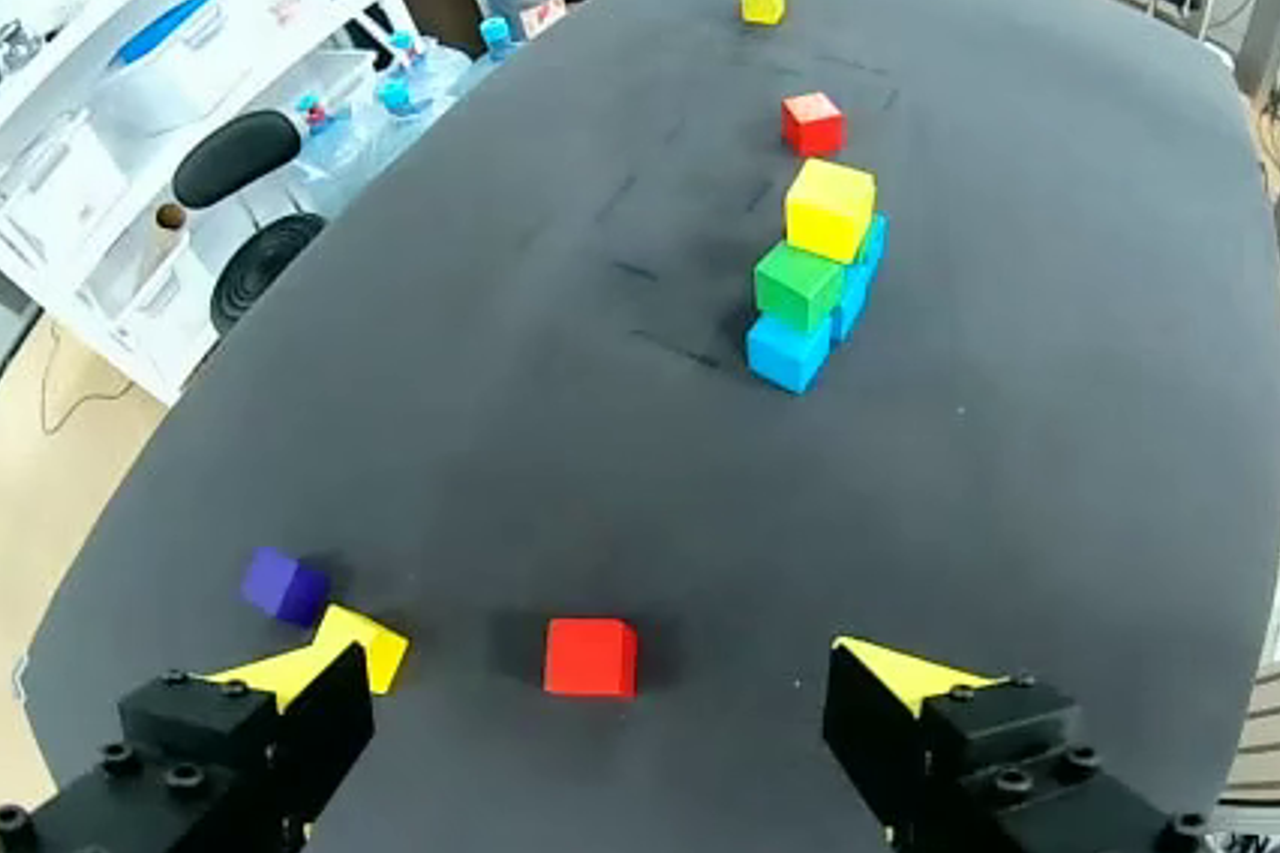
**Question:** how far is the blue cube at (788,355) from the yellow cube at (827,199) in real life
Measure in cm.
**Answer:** 7.4 cm

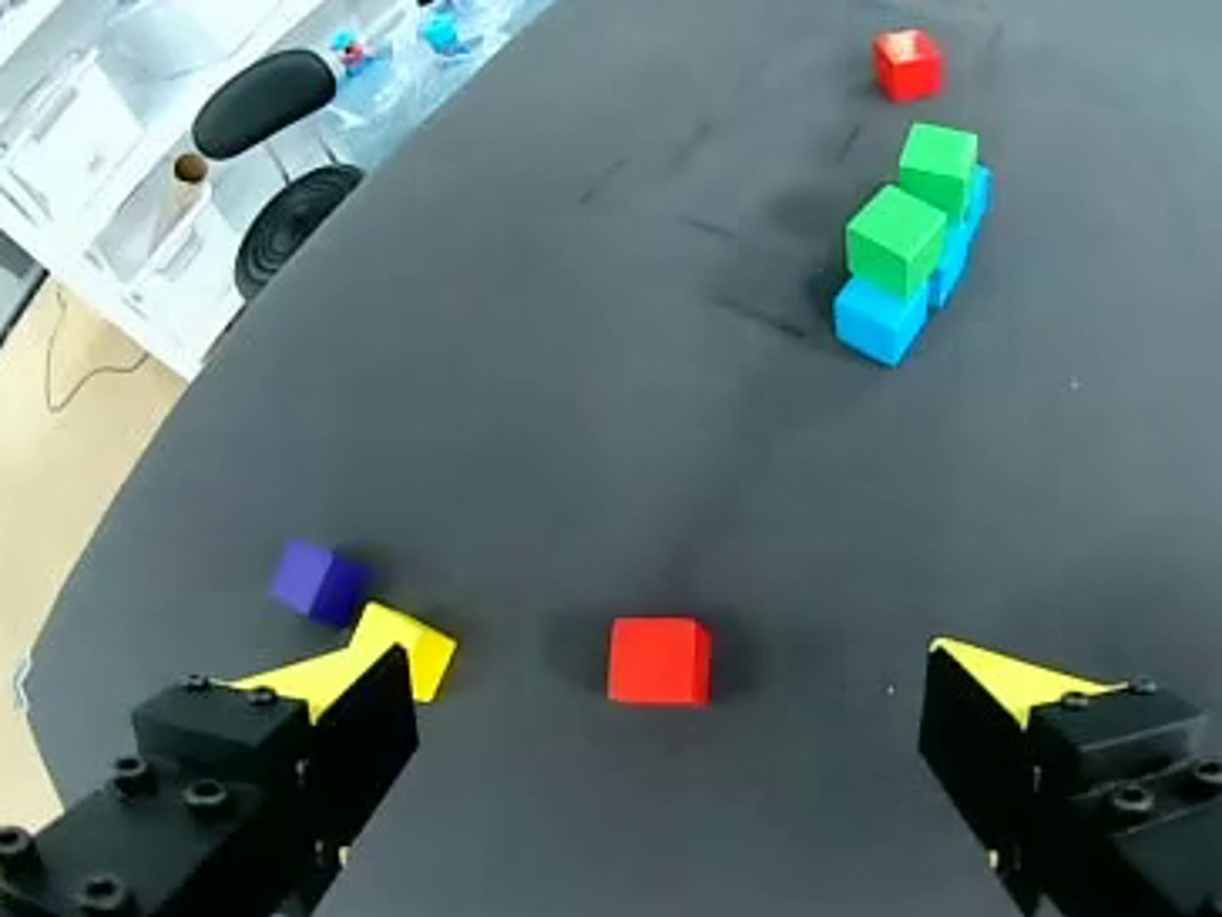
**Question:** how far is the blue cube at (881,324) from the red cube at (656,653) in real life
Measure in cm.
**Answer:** 15.6 cm

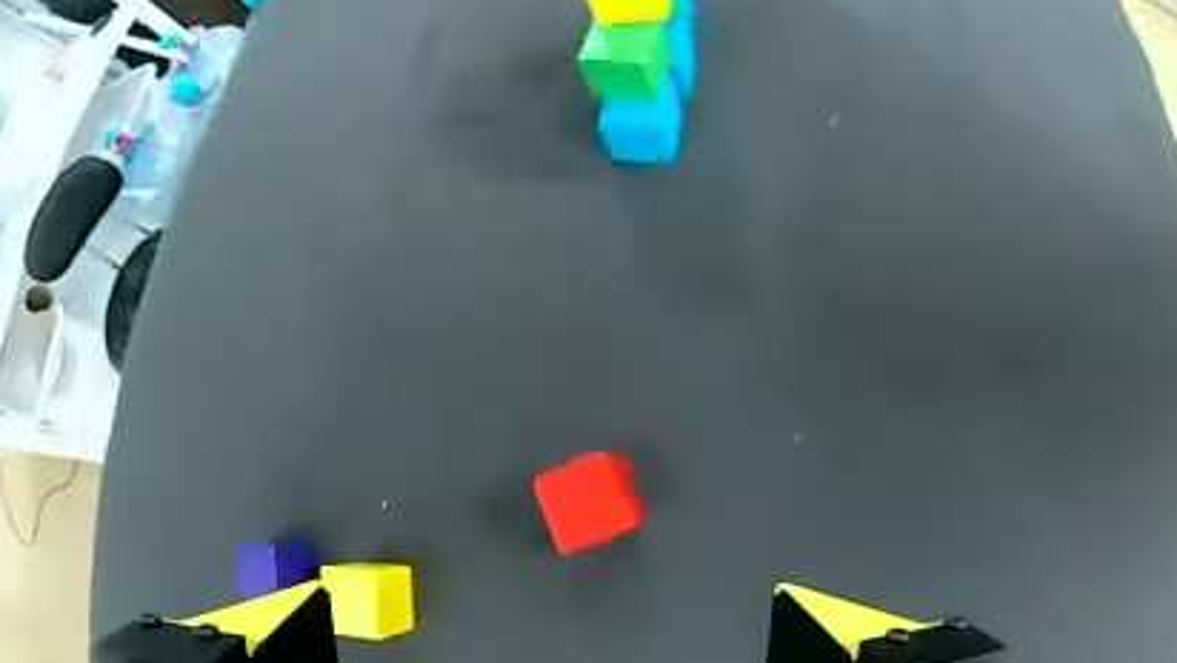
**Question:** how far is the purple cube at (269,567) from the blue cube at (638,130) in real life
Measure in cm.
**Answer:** 26.3 cm

